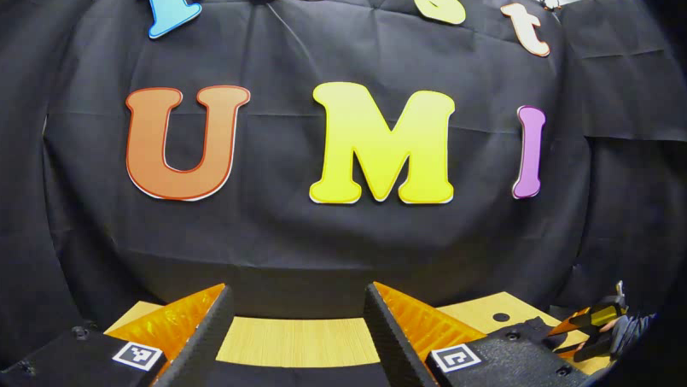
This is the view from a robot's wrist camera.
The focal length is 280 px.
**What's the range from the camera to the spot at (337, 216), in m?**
Relative to the camera, the spot at (337, 216) sits at a depth of 0.583 metres.

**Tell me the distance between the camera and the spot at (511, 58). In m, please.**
The distance from the camera to the spot at (511, 58) is 0.634 metres.

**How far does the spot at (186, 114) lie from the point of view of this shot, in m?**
In camera coordinates, the spot at (186, 114) has a depth of 0.496 metres.

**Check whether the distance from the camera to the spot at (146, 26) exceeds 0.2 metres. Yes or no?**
Yes.

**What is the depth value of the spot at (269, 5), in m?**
The estimated depth of the spot at (269, 5) from the camera is 0.507 metres.

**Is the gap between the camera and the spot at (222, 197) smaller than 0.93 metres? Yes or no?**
Yes.

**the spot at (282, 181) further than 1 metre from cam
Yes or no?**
No.

